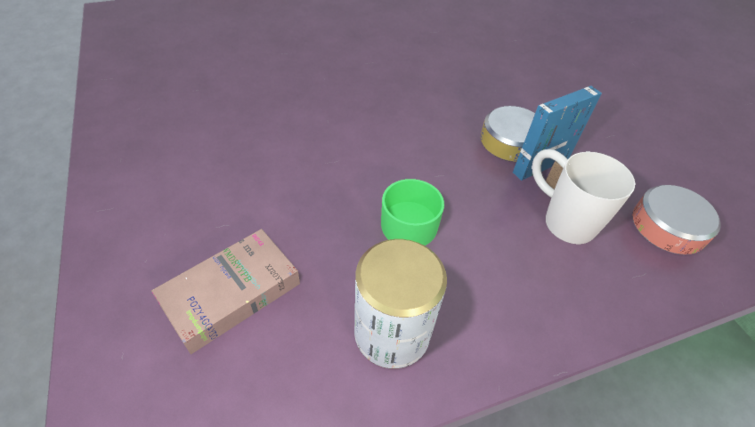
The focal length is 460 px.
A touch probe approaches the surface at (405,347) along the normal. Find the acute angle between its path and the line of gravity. 90°
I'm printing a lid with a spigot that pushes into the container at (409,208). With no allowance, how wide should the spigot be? 2.5 in
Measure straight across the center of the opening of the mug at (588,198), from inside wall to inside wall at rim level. 2.8 in
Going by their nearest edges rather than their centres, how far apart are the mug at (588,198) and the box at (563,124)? 0.3 in
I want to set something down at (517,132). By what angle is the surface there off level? 0°
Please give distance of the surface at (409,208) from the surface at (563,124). 8.3 in
